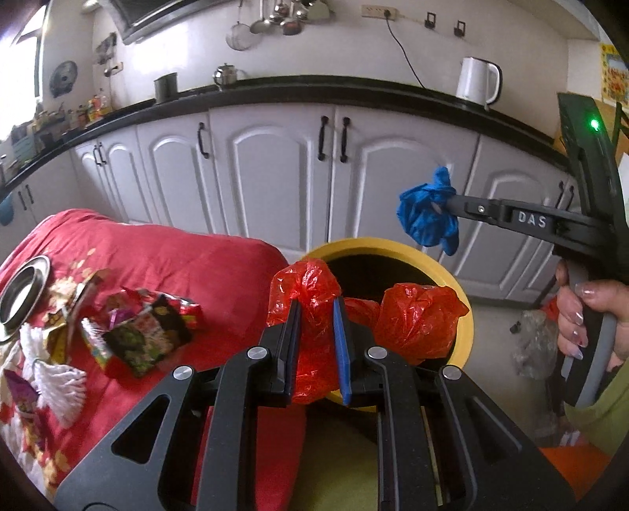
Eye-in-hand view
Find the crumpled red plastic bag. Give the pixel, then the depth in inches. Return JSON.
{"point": [310, 314], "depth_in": 4.6}
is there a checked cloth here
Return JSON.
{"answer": false}
